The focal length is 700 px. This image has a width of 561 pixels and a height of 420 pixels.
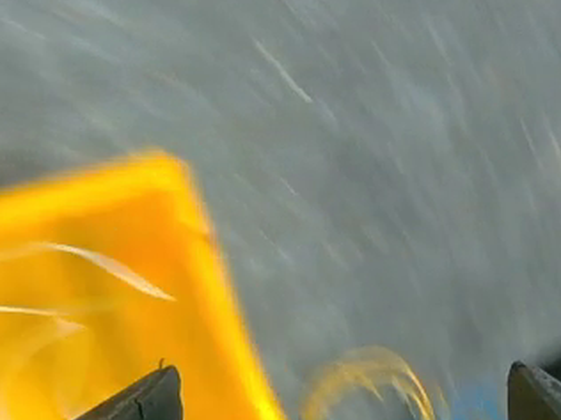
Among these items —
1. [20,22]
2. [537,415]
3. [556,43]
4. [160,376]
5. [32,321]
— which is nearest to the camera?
[537,415]

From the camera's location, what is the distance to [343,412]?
40.4 centimetres

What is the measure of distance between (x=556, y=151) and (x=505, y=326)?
0.645 ft

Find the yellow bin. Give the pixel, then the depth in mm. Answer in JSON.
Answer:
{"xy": [219, 367], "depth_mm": 276}

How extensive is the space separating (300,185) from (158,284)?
156mm

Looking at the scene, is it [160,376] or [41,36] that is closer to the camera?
[160,376]

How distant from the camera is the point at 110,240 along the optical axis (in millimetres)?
293

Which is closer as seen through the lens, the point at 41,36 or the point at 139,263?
the point at 139,263

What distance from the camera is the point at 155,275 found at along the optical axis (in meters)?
0.284

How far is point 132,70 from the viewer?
364 millimetres

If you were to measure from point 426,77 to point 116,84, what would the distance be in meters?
0.253

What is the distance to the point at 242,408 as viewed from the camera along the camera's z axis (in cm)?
27.5

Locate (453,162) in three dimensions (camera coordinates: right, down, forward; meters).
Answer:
(0.131, -0.036, 0.523)

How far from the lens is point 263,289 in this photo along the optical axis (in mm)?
386

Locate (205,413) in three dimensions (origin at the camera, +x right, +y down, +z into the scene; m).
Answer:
(-0.032, 0.087, 0.293)

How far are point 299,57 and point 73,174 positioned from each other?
0.170 m

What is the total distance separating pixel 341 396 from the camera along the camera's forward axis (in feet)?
1.334

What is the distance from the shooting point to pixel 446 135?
1.721ft
